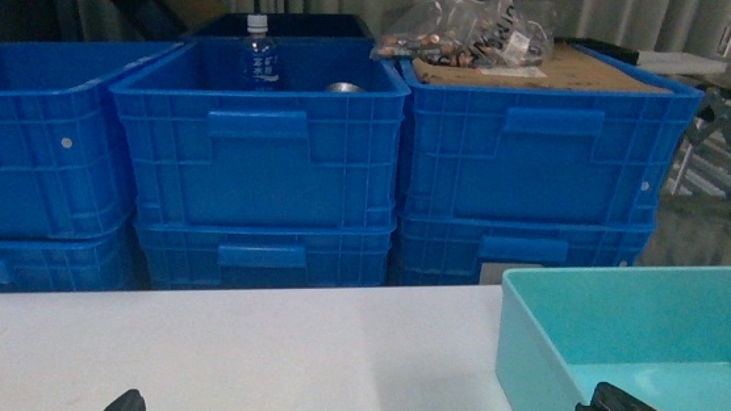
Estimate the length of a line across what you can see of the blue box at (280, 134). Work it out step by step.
Physical span ≈ 28.6 cm
Edge pixels: (128, 134), (397, 134)
Span in pixels = 397 - 128 = 269 px
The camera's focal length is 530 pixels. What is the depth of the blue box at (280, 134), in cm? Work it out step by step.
Distance from the camera = focal length · physical span / span in pixels = 530 · 28.6 / 269 = 56.3 cm
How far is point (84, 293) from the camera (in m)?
0.584
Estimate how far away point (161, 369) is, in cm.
48.1
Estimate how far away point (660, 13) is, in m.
1.885
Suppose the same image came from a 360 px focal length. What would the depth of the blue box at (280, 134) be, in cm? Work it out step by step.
Distance from the camera = focal length · physical span / span in pixels = 360 · 28.6 / 269 = 38.3 cm
